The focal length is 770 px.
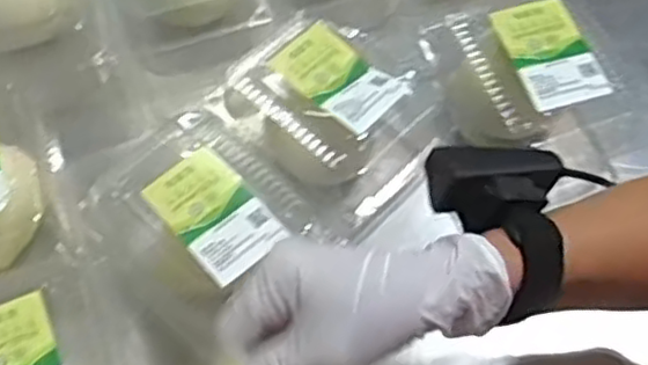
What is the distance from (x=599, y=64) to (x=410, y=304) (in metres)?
0.345

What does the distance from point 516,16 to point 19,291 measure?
17.13 inches

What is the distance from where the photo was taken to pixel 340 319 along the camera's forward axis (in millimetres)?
348

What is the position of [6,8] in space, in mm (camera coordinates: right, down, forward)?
(-276, -151, 676)

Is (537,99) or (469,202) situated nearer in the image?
(469,202)

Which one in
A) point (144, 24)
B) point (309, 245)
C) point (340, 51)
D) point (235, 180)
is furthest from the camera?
point (144, 24)

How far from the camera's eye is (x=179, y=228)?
21.72 inches

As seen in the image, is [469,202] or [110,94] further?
[110,94]

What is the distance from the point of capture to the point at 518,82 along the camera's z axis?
0.604 metres

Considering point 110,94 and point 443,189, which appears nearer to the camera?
point 443,189

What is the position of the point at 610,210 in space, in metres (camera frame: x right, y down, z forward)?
(0.155, 0.015, 0.423)

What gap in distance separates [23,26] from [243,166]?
0.241 metres

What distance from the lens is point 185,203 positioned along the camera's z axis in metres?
0.560

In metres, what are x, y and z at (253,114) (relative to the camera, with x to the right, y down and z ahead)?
(-0.056, -0.054, 0.624)

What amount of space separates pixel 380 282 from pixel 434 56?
1.245 feet

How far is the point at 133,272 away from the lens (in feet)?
1.876

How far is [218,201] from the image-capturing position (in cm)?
56.1

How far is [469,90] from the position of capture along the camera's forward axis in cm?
68.7

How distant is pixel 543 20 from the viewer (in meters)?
0.629

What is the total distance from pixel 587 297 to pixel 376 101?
9.57 inches

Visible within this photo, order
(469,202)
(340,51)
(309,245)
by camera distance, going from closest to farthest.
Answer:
(309,245), (469,202), (340,51)

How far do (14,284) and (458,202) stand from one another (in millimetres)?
330

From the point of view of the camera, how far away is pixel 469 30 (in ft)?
2.095
